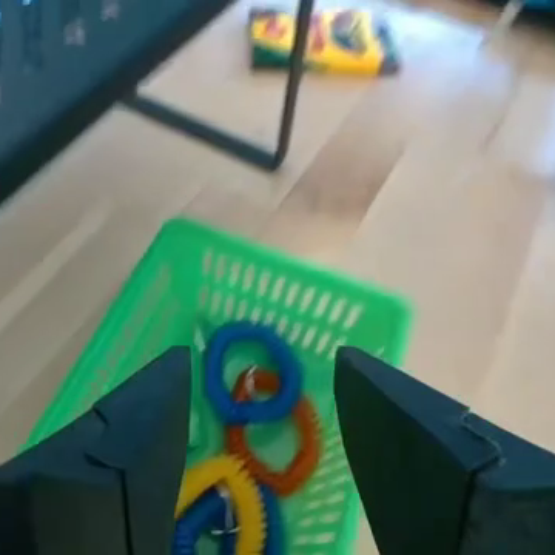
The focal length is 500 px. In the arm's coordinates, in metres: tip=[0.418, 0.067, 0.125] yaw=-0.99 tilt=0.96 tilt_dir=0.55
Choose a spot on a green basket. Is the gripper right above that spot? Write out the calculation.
Green basket: pixel (208, 279)
Spot straight below the gripper: (230, 482)
Error right in the image ≈ -0.010 m
Error up in the image ≈ 0.093 m
Image right, in the arm's axes = (cos(yaw), sin(yaw)) = (cos(-0.99), sin(-0.99)) = (0.549, -0.836)
Image up, in the arm's axes = (-sin(yaw), cos(yaw)) = (0.836, 0.549)
Move = error right · image right + error up · image up = -0.010 · (0.549, -0.836) + 0.093 · (0.836, 0.549) = (0.072, 0.059) m
New position = tip + move = (0.418, 0.067) + (0.072, 0.059) = (0.490, 0.126) m
Distance to move = √(0.072² + 0.059²) = 0.093 m
Lined up (within 0.02 m)? 0.093 ≥ 0.02, so no
